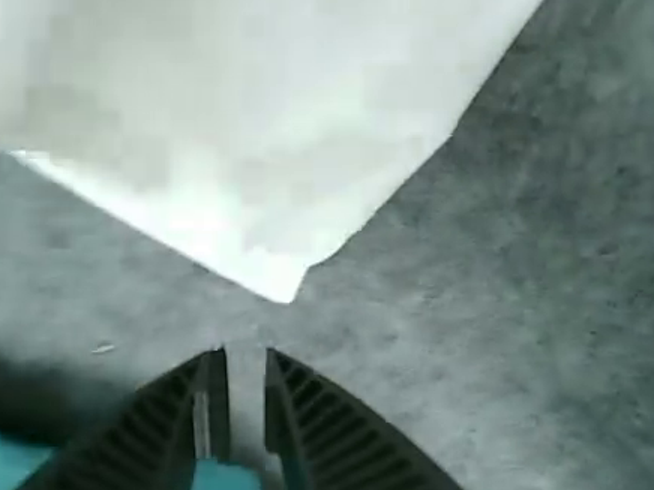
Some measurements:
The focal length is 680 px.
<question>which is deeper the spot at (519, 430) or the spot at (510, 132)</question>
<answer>spot at (519, 430)</answer>
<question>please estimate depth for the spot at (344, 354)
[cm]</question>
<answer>18.7</answer>
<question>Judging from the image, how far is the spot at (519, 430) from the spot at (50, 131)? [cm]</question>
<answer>15.8</answer>
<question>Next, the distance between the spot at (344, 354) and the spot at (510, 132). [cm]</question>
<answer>7.2</answer>
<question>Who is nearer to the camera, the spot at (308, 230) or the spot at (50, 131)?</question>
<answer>spot at (50, 131)</answer>
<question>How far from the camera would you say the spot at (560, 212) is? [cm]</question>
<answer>18.0</answer>
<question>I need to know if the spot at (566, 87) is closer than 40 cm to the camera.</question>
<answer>Yes</answer>
